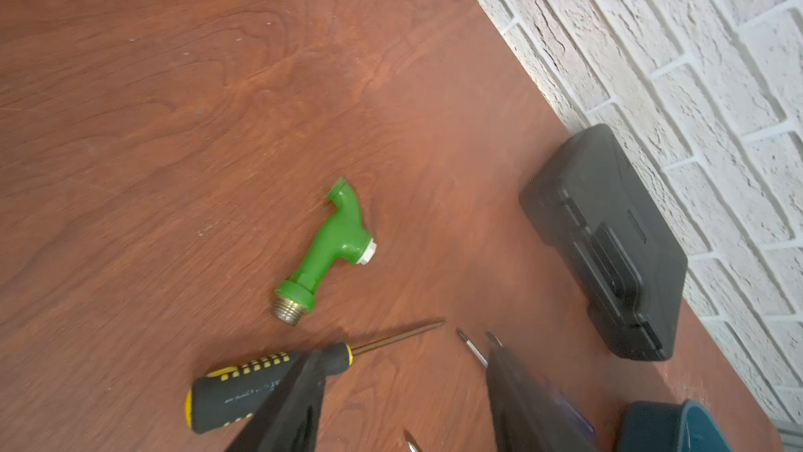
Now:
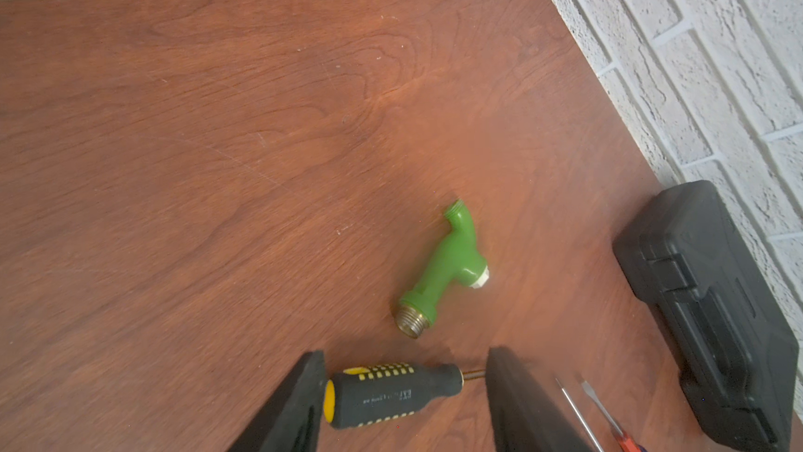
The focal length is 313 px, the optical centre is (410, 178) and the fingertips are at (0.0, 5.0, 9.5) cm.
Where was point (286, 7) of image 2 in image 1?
out of view
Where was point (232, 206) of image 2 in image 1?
[56, 226]
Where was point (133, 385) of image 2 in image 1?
out of view
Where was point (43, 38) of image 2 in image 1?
out of view
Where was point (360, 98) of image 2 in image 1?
[218, 85]
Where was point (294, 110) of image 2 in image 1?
[131, 109]
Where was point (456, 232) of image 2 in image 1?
[339, 212]
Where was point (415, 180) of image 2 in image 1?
[293, 165]
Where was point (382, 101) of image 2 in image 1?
[247, 86]
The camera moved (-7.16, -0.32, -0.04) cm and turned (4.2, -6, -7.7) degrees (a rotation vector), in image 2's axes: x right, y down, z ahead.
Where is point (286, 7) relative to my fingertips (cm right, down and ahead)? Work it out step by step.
Match in image 1: out of view, so can't triangulate
Depth ≈ 25.3 cm
Right of the camera ≈ -10.0 cm
Down from the camera ≈ -13.0 cm
Offset = (right, down, depth) - fingertips = (-10.0, -13.0, 25.3) - (0.0, 5.0, 9.5) = (-10.0, -18.0, 15.8) cm
Between the fingers? no
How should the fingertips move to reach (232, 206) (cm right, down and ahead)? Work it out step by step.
Match in image 1: (56, 226)
Lens distortion: small
With the camera's turn undone = (56, 226) rotated by (-4.2, 6, 7.7) degrees = (116, 202)
Parallax in x = 116 - 232 = -116 px
Pixels from centre = 116 - 410 = -294 px
Depth = (focal length * move right - pixels from centre * move ahead) / parallax = (313 * (-7.16) - (-294) * (-0.04)) / (-116) = (-2241.08 - 11.76) / (-116) = -2252.84 / (-116) = 19.4 cm
Right of the camera = (x - centre x) * depth / focal length = (232 - 410) * 19.4 / 313 = -11.0 cm
Down from the camera = (y - centre y) * depth / focal length = (206 - 178) * 19.4 / 313 = 1.7 cm
Offset = (right, down, depth) - fingertips = (-11.0, 1.7, 19.4) - (0.0, 5.0, 9.5) = (-11.0, -3.3, 9.9) cm
Between the fingers? no
